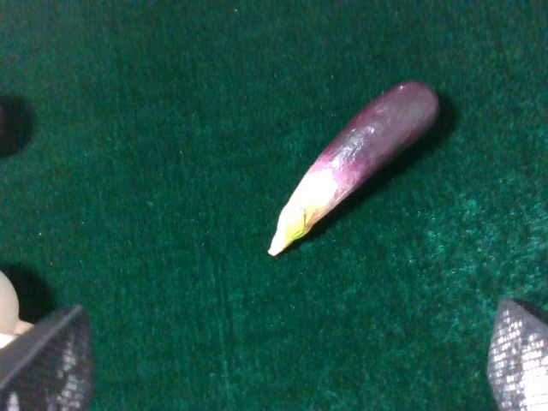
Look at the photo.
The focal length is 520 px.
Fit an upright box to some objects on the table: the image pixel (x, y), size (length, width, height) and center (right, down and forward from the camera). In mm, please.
purple eggplant: [390, 124], [169, 42, 42], [54, -29, 404] mm

